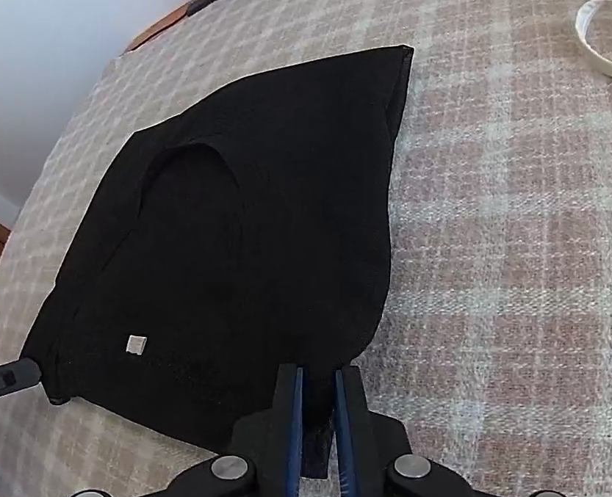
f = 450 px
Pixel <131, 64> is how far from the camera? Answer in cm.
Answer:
Around 55.8 centimeters
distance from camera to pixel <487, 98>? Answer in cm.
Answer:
Around 19.4 centimeters
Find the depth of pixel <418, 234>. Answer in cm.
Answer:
Around 17.9 centimeters
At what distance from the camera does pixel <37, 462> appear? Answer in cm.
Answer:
Around 24.8 centimeters
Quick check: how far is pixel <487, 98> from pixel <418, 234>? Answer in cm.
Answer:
Around 7.9 centimeters
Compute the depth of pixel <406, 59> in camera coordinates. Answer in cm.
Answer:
Around 22.5 centimeters
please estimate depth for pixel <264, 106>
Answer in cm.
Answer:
Around 25.6 centimeters
